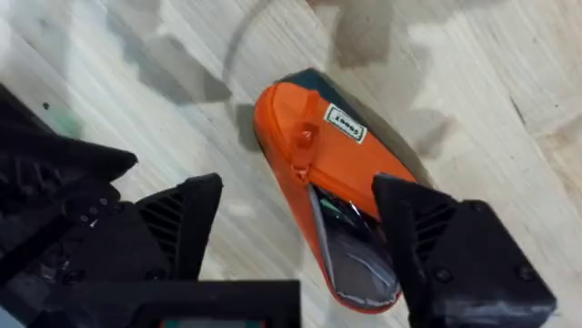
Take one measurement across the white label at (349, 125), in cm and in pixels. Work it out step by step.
Actual span ≈ 3.7 cm
Edges: (327, 110), (364, 136)
Span in the image = √((364 − 327)² + (136 − 110)²) = 45 px
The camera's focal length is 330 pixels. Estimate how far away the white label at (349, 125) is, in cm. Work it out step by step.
Depth = focal length × actual span ÷ span in the image = 330 × 3.7 ÷ 45 = 27.1 cm
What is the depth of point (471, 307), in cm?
10.0
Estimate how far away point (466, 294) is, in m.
0.102
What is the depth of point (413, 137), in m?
0.309
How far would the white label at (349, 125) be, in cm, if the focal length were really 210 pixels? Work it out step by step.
Depth = focal length × actual span ÷ span in the image = 210 × 3.7 ÷ 45 = 17.3 cm
